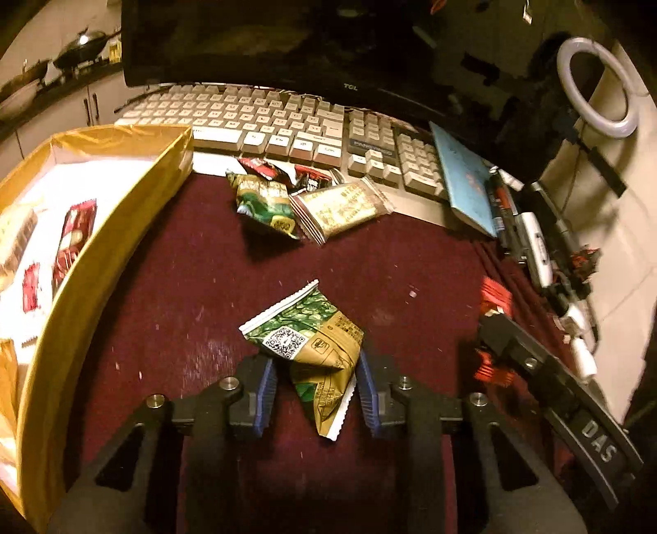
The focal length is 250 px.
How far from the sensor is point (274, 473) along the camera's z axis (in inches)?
3.42

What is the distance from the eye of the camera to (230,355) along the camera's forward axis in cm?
11.9

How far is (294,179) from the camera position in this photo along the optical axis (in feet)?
0.708

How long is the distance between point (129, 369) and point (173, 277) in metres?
0.062

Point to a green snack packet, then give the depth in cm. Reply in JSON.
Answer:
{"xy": [311, 341], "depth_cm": 9.4}

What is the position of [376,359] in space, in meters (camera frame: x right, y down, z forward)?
(0.023, 0.036, 0.094)

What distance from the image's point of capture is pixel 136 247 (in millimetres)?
137

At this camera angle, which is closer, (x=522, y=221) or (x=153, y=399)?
(x=153, y=399)

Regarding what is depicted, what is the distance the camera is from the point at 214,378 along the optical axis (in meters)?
0.109

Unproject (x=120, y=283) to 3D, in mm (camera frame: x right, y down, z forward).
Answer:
(-125, 9, 123)

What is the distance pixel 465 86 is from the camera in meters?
0.230

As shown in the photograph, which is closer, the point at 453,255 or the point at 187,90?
the point at 453,255

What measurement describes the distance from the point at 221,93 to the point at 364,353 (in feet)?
1.100

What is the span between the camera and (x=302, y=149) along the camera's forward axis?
0.722 ft

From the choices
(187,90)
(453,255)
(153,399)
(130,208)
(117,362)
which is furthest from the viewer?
(187,90)

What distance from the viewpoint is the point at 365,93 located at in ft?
0.907

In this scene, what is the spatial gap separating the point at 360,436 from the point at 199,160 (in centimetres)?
25.6

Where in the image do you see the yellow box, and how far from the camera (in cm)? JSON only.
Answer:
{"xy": [122, 214], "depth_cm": 11.1}

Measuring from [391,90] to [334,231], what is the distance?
243 mm
